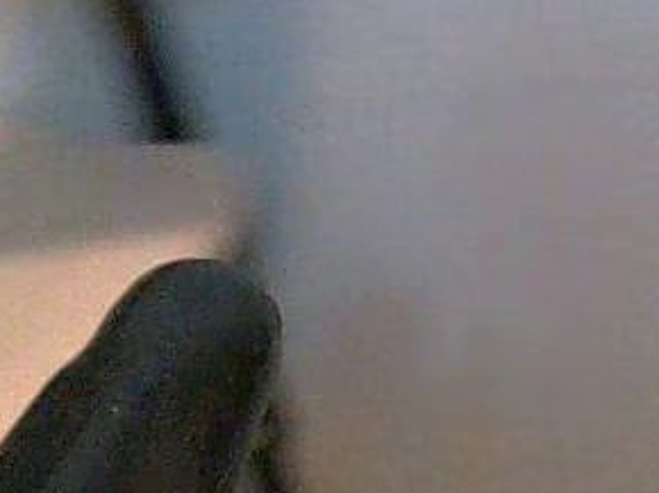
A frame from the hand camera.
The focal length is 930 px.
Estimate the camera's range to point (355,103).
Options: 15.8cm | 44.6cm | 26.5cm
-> 44.6cm
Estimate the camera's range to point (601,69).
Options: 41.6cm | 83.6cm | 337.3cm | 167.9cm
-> 41.6cm
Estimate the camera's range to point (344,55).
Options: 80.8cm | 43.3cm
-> 43.3cm
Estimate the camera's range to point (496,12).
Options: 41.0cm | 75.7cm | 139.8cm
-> 41.0cm
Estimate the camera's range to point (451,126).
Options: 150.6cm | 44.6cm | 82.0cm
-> 44.6cm
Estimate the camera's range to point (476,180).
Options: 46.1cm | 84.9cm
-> 46.1cm
